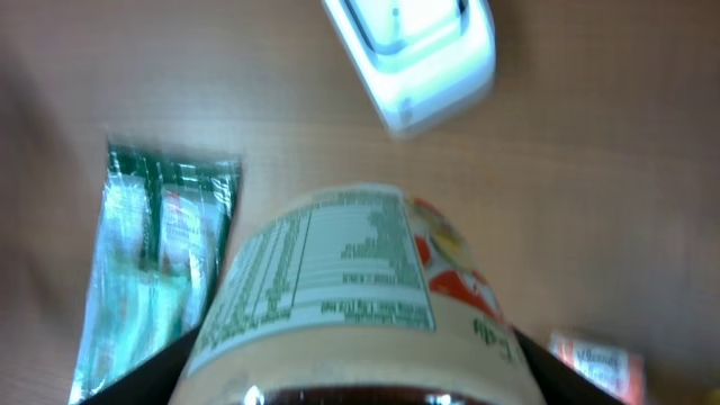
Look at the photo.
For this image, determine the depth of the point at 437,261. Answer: Looks like 7.5 cm.
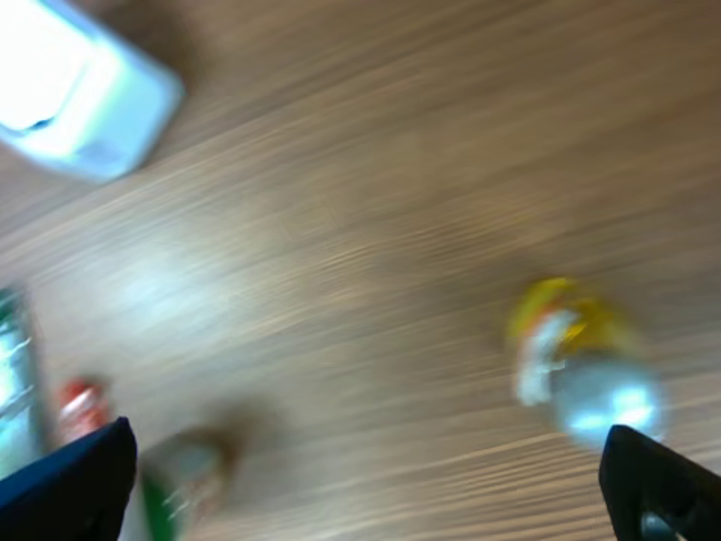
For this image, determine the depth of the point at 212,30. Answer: Looks like 35.9 cm.
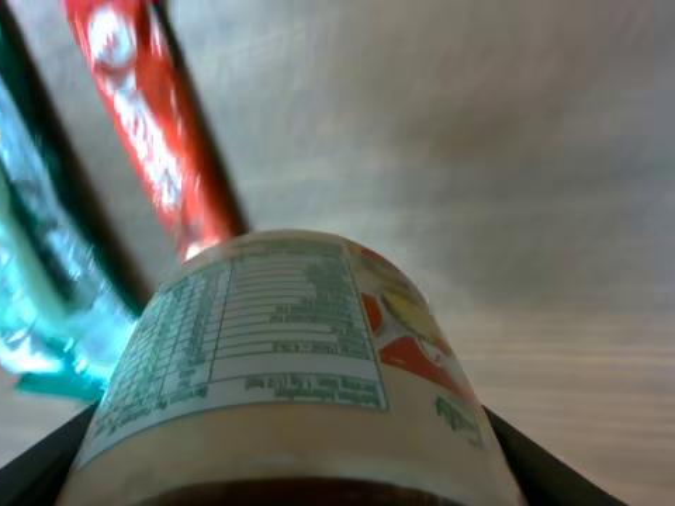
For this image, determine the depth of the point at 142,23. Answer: Looks like 12.9 cm.
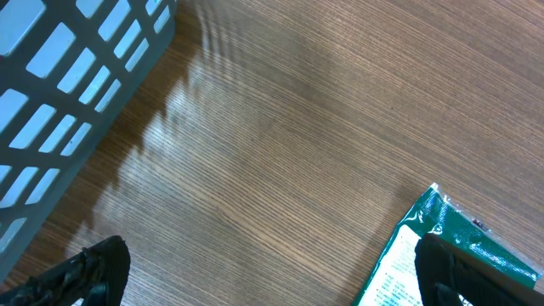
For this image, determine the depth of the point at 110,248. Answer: Looks like 8.3 cm.
